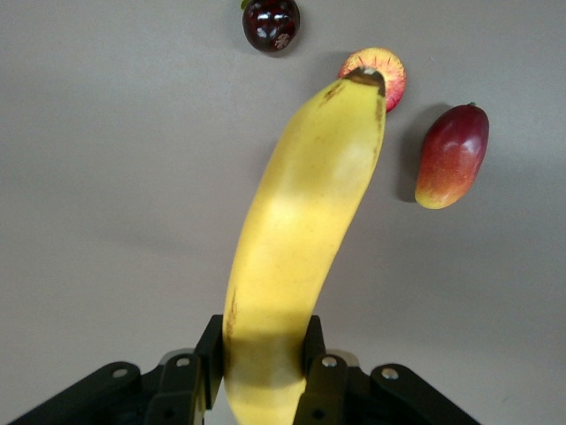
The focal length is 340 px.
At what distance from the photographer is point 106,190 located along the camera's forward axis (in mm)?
463

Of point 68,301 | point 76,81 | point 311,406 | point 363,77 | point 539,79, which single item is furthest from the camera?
point 68,301

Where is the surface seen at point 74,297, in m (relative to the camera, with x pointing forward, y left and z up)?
(0.518, 0.322, -0.124)

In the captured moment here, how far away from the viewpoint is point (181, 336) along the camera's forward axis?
0.527 m

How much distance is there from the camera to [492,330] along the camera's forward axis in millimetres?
492

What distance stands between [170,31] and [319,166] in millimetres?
379

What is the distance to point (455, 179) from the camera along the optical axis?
377 mm

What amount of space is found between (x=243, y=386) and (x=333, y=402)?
5.8 centimetres

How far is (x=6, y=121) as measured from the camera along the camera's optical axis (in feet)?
1.451

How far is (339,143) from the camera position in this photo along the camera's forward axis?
11.2cm

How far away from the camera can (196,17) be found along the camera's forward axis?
1.292ft

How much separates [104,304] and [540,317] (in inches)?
25.11

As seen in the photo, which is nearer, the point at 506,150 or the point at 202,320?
the point at 506,150

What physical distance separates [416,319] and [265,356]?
0.423m

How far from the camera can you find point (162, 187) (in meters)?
0.457

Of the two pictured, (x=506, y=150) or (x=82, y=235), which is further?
(x=82, y=235)

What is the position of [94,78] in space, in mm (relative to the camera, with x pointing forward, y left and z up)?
(421, 237, 171)
